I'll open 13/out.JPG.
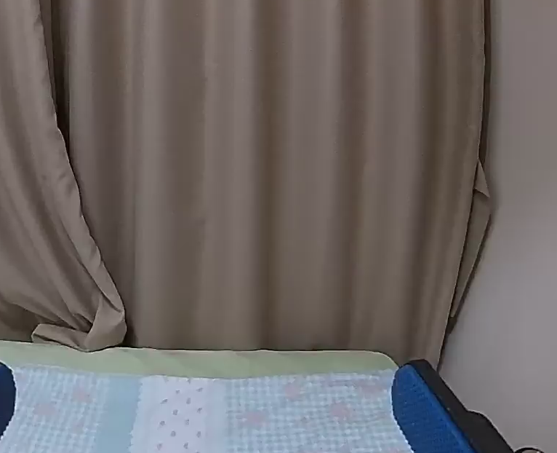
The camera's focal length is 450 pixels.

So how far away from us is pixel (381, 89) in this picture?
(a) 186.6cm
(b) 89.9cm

b

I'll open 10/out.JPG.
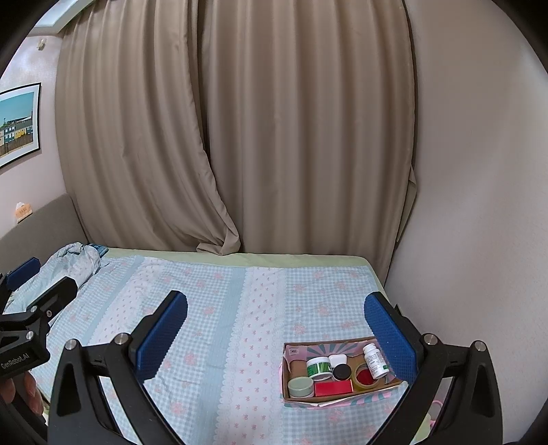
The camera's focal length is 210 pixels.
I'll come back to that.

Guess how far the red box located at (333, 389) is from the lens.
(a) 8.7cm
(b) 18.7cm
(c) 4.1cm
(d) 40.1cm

d

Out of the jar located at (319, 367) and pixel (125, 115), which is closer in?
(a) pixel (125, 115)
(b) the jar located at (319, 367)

b

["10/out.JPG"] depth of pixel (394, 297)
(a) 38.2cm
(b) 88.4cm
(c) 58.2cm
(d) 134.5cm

b

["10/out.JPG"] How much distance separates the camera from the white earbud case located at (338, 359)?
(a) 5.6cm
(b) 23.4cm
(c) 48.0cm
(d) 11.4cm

c

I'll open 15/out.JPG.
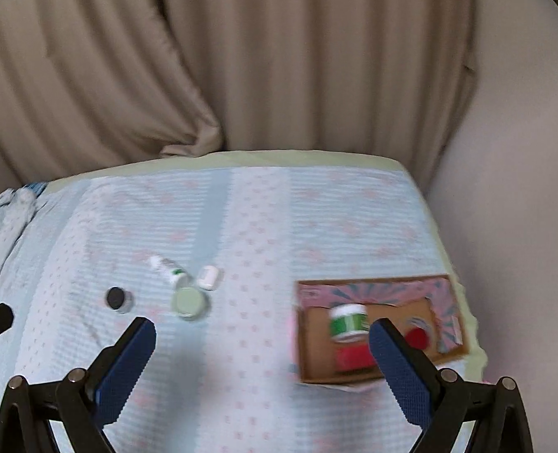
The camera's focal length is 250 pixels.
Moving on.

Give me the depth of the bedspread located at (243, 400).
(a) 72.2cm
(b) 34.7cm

b

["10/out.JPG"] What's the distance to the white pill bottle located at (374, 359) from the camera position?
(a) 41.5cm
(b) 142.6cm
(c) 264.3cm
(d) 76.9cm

a

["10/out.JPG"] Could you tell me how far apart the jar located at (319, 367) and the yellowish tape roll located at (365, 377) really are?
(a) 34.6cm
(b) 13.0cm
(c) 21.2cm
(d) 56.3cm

b

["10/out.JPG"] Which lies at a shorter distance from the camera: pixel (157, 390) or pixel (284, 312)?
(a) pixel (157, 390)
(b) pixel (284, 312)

a

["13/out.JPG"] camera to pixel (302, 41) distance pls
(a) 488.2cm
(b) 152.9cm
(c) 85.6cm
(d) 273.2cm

c

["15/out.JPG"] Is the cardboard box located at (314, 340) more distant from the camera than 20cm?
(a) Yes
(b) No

a

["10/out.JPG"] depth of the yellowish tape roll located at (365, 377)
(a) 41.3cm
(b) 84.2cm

a

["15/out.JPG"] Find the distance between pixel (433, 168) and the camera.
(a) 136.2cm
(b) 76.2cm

b

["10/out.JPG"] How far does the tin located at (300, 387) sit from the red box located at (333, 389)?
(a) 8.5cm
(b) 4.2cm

a

